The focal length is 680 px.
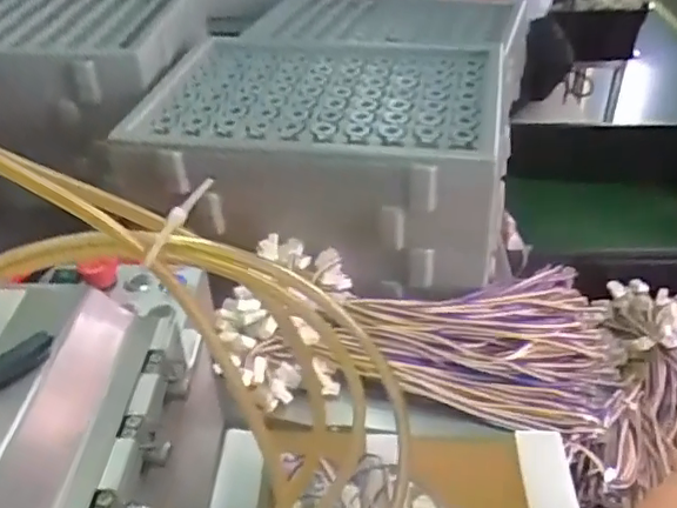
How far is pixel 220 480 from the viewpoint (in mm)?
498

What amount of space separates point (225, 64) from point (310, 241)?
0.297 meters

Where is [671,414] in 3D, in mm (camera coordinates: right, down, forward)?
(410, 198, 829)

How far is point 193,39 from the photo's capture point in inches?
41.02

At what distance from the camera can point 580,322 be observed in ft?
2.304

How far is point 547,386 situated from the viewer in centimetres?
63.4

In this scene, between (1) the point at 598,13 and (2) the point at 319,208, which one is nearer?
(2) the point at 319,208

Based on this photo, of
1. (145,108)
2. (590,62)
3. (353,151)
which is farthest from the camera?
(590,62)

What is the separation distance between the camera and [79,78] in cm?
78.6

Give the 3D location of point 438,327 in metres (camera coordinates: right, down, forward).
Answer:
(0.099, 0.072, 0.666)

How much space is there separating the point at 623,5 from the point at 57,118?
5.940ft

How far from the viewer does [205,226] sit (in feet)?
2.407

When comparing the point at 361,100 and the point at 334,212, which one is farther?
the point at 361,100

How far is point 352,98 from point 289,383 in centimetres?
33.3

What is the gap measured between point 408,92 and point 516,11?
1.719 feet

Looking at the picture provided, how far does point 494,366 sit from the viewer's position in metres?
0.645

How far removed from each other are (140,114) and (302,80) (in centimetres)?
19.9

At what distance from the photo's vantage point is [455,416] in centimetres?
60.8

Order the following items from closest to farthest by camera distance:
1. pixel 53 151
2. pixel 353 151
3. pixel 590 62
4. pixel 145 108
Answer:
pixel 353 151, pixel 145 108, pixel 53 151, pixel 590 62

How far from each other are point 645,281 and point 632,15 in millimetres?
1471

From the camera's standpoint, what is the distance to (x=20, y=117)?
829 millimetres

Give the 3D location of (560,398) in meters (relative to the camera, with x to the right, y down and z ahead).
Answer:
(0.205, 0.133, 0.623)
